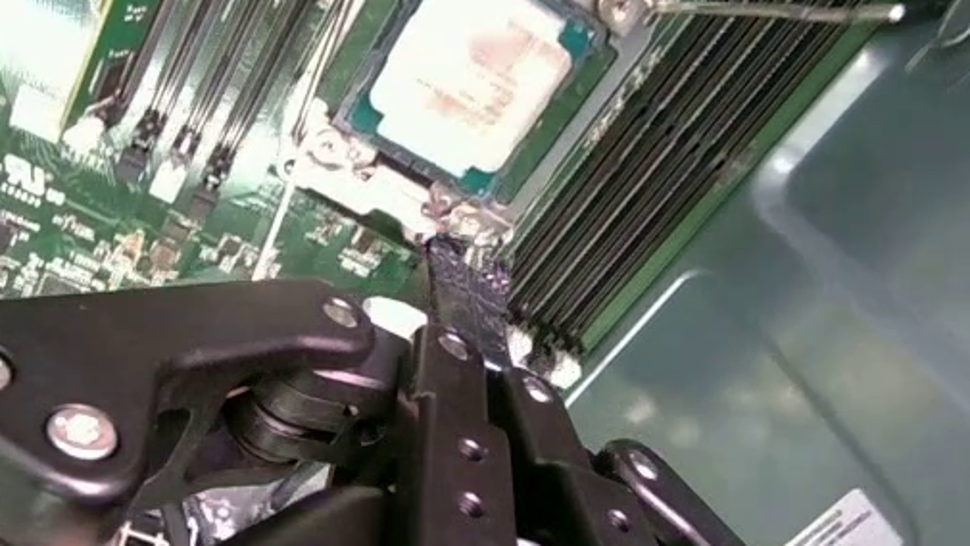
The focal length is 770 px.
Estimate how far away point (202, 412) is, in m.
0.098
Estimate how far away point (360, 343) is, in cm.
11.4
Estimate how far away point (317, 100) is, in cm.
20.6
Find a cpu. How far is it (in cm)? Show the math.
Location: (467, 58)
Opposite edges: (396, 9), (558, 105)
Apparent span = √((558 − 396)² + (105 − 9)²) = 188 px
Physical span ≈ 5.2 cm
Distance = focal length × physical span / apparent span = 770 × 5.2 / 188 = 21.3 cm
